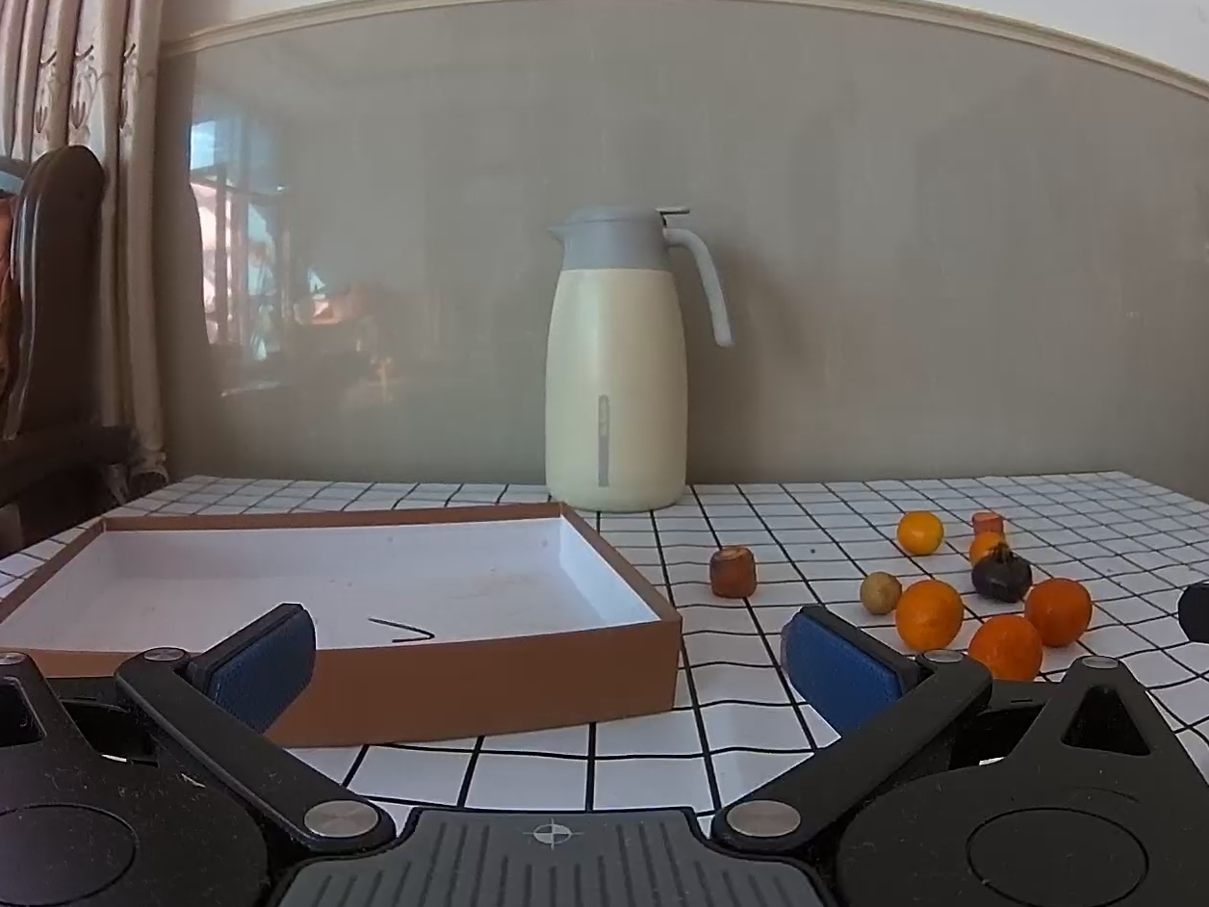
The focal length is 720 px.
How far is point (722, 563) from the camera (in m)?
0.438
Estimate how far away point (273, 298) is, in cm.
78.1
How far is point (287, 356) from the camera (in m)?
0.789
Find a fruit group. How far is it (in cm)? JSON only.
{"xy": [930, 608], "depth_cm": 33.2}
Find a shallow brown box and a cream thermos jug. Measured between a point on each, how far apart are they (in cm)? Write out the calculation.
Shallow brown box: at (540, 648), depth ≈ 28.8 cm
Cream thermos jug: at (614, 453), depth ≈ 62.4 cm
Gap across the image ≈ 9.4 cm
Depth gap = 62.4 - 28.8 = 33.6 cm
Straight-line distance = sqrt(gap across the image^2 + depth gap^2) = sqrt(9.4^2 + 33.6^2) = 34.9 cm
